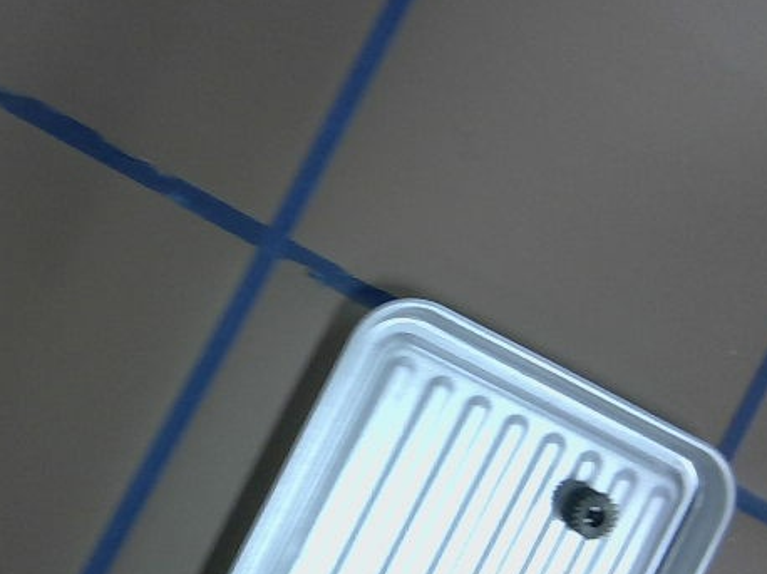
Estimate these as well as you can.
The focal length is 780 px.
From one end to the other, the small black gear is roughly 32 mm.
